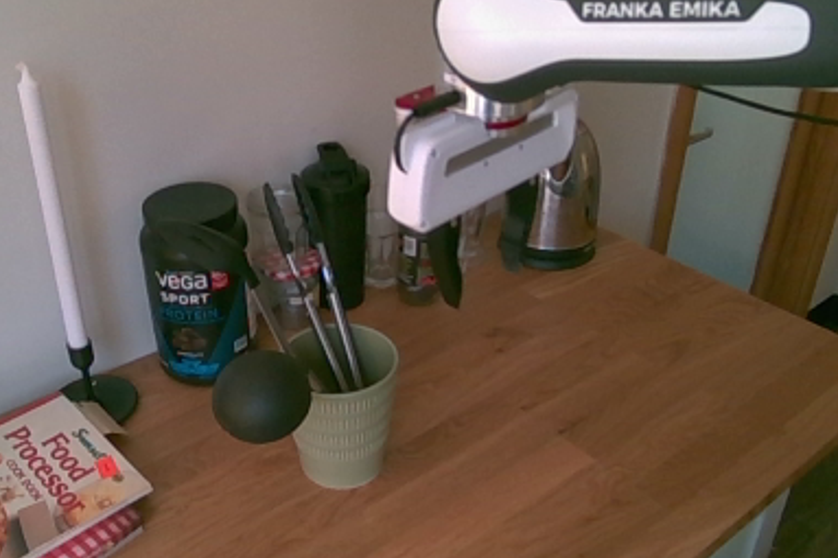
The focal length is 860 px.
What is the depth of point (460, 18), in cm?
51.0
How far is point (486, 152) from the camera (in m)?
0.688
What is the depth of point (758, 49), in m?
0.418
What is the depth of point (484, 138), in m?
0.682
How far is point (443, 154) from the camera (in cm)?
65.2
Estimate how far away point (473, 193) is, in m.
0.695
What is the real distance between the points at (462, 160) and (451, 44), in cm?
16.2
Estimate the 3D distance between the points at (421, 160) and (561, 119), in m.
0.166
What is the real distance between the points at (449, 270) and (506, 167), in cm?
9.8
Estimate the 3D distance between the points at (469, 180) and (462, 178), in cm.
0.9
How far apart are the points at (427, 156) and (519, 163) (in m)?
0.115
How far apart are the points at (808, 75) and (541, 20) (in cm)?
13.9
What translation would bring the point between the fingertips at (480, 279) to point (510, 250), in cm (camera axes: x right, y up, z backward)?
2.9, 2.6, -0.6
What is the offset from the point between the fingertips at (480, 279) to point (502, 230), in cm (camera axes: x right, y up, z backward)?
2.1, 4.4, -0.6
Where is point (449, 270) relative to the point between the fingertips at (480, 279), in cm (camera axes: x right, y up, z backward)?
-3.4, 0.8, 4.8
